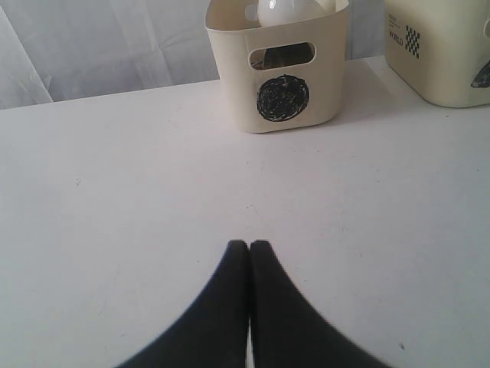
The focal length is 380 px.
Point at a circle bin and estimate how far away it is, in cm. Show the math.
Pixel: (281, 72)
Edges: (217, 66), (344, 66)
Size in the image = 344 - 217 = 127 px
Real size ≈ 15.9 cm
Distance from the camera = focal length × real size / size in the image = 380 × 15.9 / 127 = 47.6 cm
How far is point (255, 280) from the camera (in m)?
0.09
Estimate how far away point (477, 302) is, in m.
0.27
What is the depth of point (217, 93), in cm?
65.6
